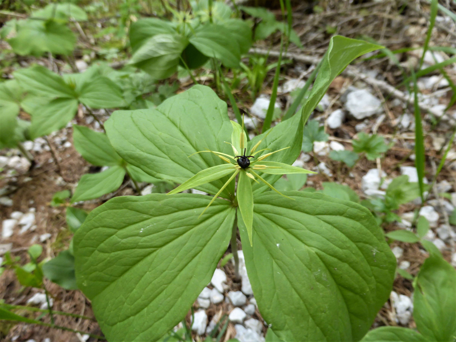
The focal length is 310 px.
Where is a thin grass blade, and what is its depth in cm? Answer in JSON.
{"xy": [418, 139], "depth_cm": 22.5}
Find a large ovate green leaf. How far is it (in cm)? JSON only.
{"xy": [175, 136], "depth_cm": 17.5}
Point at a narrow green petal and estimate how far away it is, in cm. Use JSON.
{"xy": [245, 201], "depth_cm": 13.3}
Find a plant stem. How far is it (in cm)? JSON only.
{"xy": [235, 247], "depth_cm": 19.5}
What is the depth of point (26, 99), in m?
0.297
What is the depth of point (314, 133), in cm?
26.5
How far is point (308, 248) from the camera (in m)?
0.144
